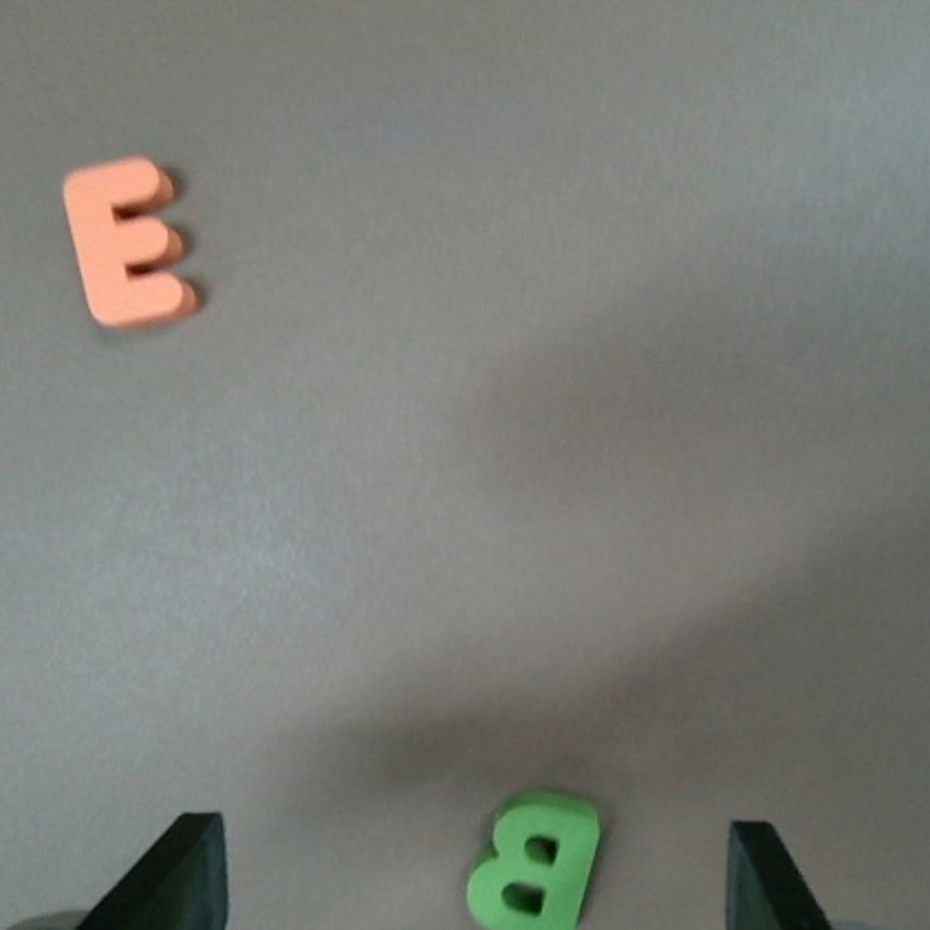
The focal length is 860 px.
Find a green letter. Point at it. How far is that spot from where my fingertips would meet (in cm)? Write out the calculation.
Where the fingertips would meet: at (477, 861), depth ≈ 16.4 cm
Green letter: at (527, 887), depth ≈ 19.0 cm
Ahead = object depth − fingertip depth = 19.0 − 16.4 = 2.6 cm
Right of the fingertips ≈ 1.0 cm
Down from the fingertips ≈ 1.5 cm
Total distance = √(ahead² + right² + down²) = √(2.6² + 1.0² + 1.5²) = 3.2 cm
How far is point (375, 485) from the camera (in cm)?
18.4
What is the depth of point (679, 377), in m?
0.18
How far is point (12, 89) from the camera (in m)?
0.18
